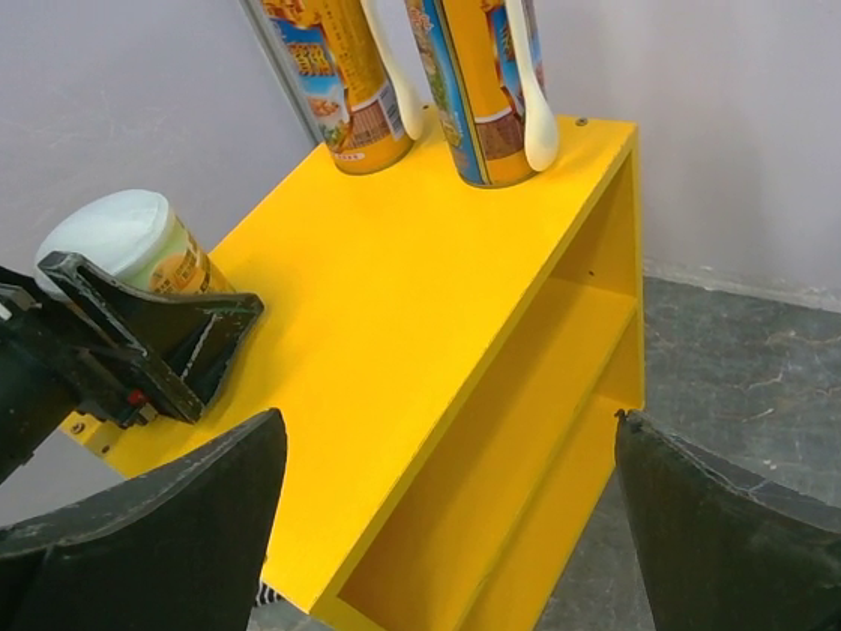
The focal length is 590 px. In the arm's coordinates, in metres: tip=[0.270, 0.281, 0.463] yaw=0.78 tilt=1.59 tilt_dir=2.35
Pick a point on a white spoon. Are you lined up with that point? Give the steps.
White spoon: at (539, 120)
Spot straight below the gripper: (521, 573)
Offset right in the picture ≈ 0.038 m
Offset up in the picture ≈ 0.235 m
Picture right, in the arm's axes = (cos(yaw), sin(yaw)) = (cos(0.78), sin(0.78)) = (0.711, 0.703)
Picture up, in the arm's axes = (-sin(yaw), cos(yaw)) = (-0.703, 0.711)
Move = offset right · picture right + offset up · picture up = 0.038 · (0.711, 0.703) + 0.235 · (-0.703, 0.711) = (-0.138, 0.194) m
New position = tip + move = (0.270, 0.281) + (-0.138, 0.194) = (0.132, 0.475) m
Distance to move = √((-0.138)² + 0.194²) = 0.238 m
Lined up (within 0.02 m)? 0.238 ≥ 0.02, so no
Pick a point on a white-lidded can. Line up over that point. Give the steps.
White-lidded can: at (129, 232)
Spot straight below the gripper: (521, 573)
Offset right in the picture ≈ -0.167 m
Offset up in the picture ≈ 0.151 m
Picture right, in the arm's axes = (cos(yaw), sin(yaw)) = (cos(0.78), sin(0.78)) = (0.711, 0.703)
Picture up, in the arm's axes = (-sin(yaw), cos(yaw)) = (-0.703, 0.711)
Move = offset right · picture right + offset up · picture up = -0.167 · (0.711, 0.703) + 0.151 · (-0.703, 0.711) = (-0.225, -0.010) m
New position = tip + move = (0.270, 0.281) + (-0.225, -0.010) = (0.045, 0.271) m
Distance to move = √((-0.225)² + (-0.010)²) = 0.225 m
Lined up before the move (within 0.02 m)? 0.225 ≥ 0.02, so no
